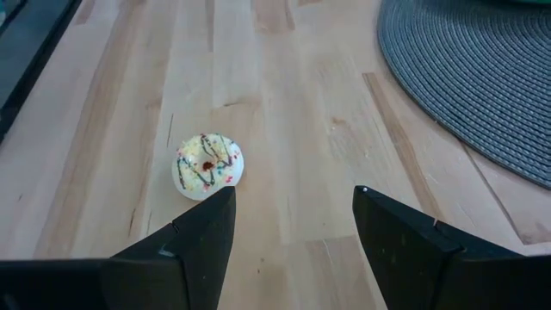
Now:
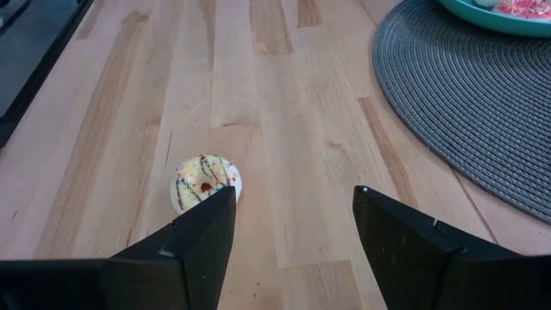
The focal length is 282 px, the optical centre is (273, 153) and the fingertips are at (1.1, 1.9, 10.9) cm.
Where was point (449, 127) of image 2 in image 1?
[458, 100]
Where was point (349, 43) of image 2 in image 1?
[354, 18]
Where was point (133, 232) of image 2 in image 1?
[137, 212]
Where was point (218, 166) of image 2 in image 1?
[220, 144]
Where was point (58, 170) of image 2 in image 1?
[61, 153]
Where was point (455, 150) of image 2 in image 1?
[463, 123]
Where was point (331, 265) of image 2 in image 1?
[335, 241]
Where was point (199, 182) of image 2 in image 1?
[200, 160]
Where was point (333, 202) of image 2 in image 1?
[337, 178]
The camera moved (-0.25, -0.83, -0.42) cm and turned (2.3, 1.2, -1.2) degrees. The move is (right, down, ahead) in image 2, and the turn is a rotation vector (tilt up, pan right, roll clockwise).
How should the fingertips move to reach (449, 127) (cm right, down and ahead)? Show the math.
In image 1: (458, 100)
Lens distortion: small
Without the rotation = (458, 100) rotated by (-2.3, -1.2, 1.2) degrees = (449, 116)
Disparity in y = 116 - 127 = -11 px
Pixels from centre = 116 - 153 = -37 px
Depth = (focal length × move down - pixels from centre × move ahead) / disparity = (282 × (-0.83) - (-37) × (-0.42)) / (-11) = (-234.06 - 15.54) / (-11) = -249.6 / (-11) = 22.7 cm
Right of the camera ≈ 14.4 cm
Down from the camera ≈ -2.1 cm
Offset = (right, down, depth) - fingertips = (14.4, -2.1, 22.7) - (1.1, 1.9, 10.9) = (13.3, -4.0, 11.8) cm
Would the fingertips close on that exact spot? no
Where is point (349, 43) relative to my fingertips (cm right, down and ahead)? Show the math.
In image 1: (354, 18)
Lens distortion: small
Without the rotation = (354, 18) rotated by (-2.3, -1.2, 1.2) degrees = (349, 34)
Disparity in y = 34 - 43 = -9 px, too small to triangulate
Depth ≈ 29.8 cm
Right of the camera = (x - centre x) × depth / focal length = (349 - 273) × 29.8 / 282 = 8.0 cm
Down from the camera = (y - centre y) × depth / focal length = (43 - 153) × 29.8 / 282 = -11.6 cm
Offset = (right, down, depth) - fingertips = (8.0, -11.6, 29.8) - (1.1, 1.9, 10.9) = (6.9, -13.5, 18.9) cm
Would the fingertips close on that exact spot? no
